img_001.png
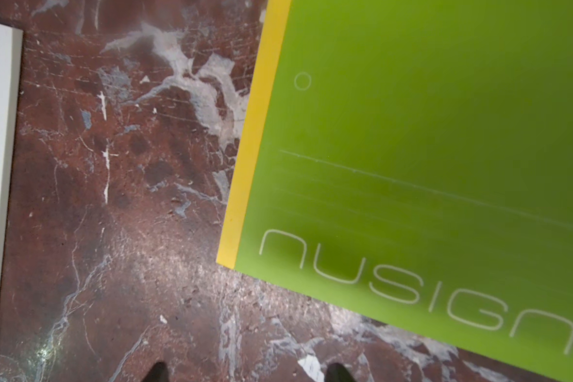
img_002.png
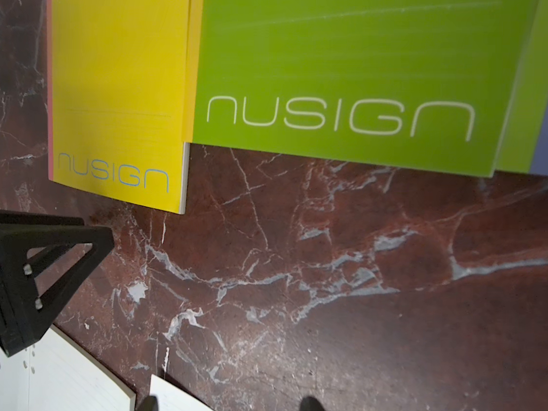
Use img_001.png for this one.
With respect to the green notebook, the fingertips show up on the left side of the frame.
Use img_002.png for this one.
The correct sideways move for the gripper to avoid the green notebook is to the left.
